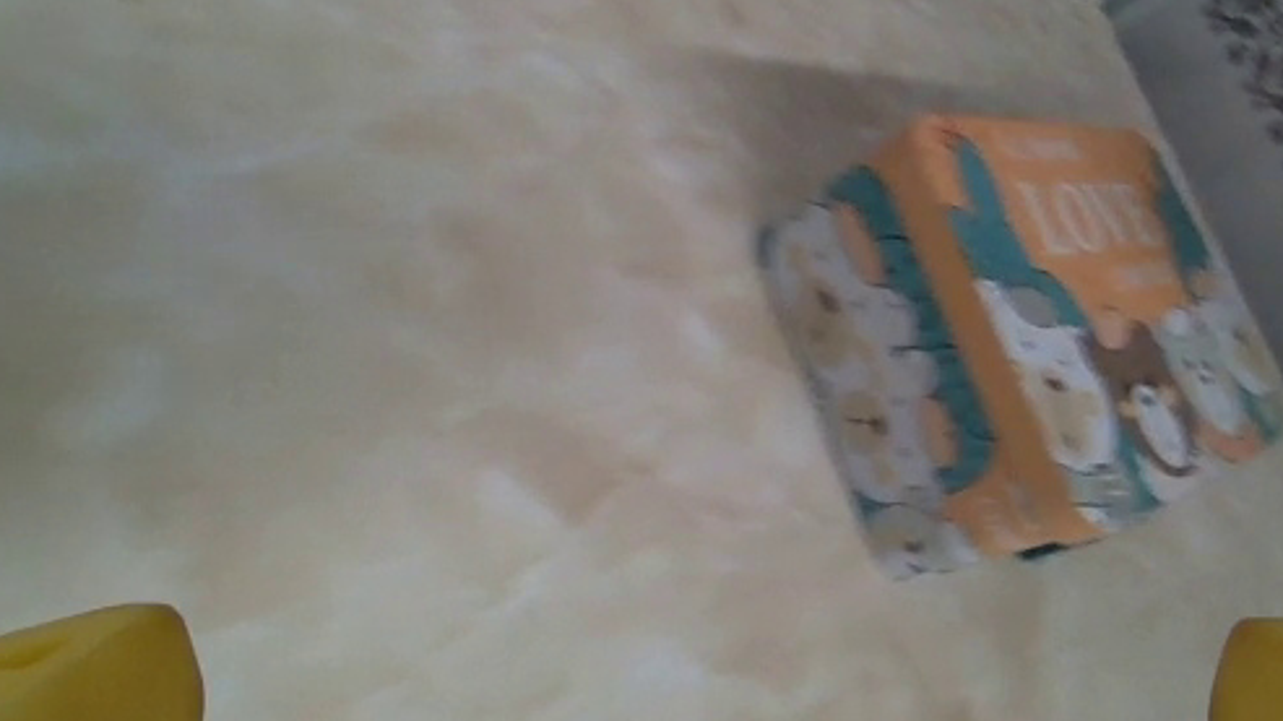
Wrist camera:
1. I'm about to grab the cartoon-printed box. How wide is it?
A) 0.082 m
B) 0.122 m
B) 0.122 m
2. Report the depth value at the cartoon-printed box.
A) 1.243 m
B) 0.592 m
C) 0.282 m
C) 0.282 m
